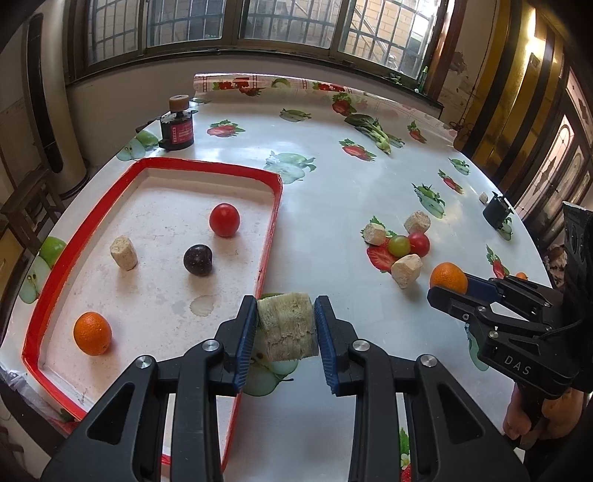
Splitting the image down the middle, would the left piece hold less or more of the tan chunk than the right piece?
more
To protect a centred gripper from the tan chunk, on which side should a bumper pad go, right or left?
left
